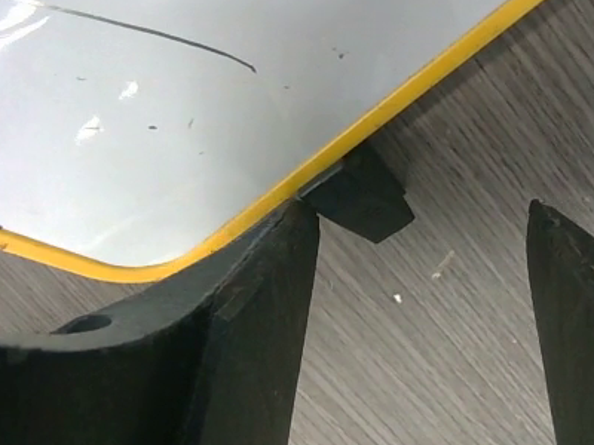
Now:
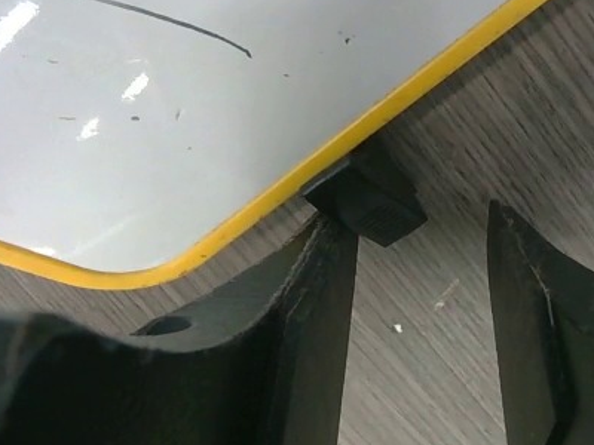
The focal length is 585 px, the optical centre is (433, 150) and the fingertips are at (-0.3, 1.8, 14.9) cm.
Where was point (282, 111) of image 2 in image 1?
[285, 116]
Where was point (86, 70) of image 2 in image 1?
[100, 86]
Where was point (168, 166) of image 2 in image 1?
[178, 169]
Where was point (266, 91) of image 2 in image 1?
[268, 102]
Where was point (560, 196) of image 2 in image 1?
[547, 171]
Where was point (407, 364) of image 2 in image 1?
[406, 332]
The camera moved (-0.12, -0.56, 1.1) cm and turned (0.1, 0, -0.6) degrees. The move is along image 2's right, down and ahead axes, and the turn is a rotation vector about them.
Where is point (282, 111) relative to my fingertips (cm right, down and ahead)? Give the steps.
Match in image 1: (285, 116)
Lens distortion: too large to triangulate
Estimated depth ≈ 15.1 cm
Right of the camera = (x − centre x) × depth ÷ focal length = (282 − 433) × 15.1 ÷ 585 = -3.9 cm
Down from the camera = (y − centre y) × depth ÷ focal length = (111 − 150) × 15.1 ÷ 585 = -1.0 cm
From the fingertips = (right, down, depth) − fingertips = (-3.9, -1.0, 15.1) − (-0.3, 1.8, 14.9) = (-3.6, -2.8, 0.2) cm
Is that point where the fingertips would close? no
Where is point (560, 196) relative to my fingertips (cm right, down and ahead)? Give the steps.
Match in image 1: (547, 171)
Lens distortion: small
Corrected for the turn = (547, 171) rotated by (-0.1, 0, 0.6) degrees = (547, 173)
Parallax in y = 173 − 196 = -23 px
Pixels from centre = 173 − 150 = 23 px
Depth = (focal length × move down − pixels from centre × move ahead) ÷ parallax = (585 × (-0.56) − 23 × 1.1) ÷ (-23) = (-327.6 − 25.3) ÷ (-23) = -352.9 ÷ (-23) = 15.3 cm
Right of the camera = (x − centre x) × depth ÷ focal length = (560 − 433) × 15.3 ÷ 585 = 3.3 cm
Down from the camera = (y − centre y) × depth ÷ focal length = (196 − 150) × 15.3 ÷ 585 = 1.2 cm
From the fingertips = (right, down, depth) − fingertips = (3.3, 1.2, 15.3) − (-0.3, 1.8, 14.9) = (3.6, -0.6, 0.4) cm
Is that point where the fingertips would close? maybe
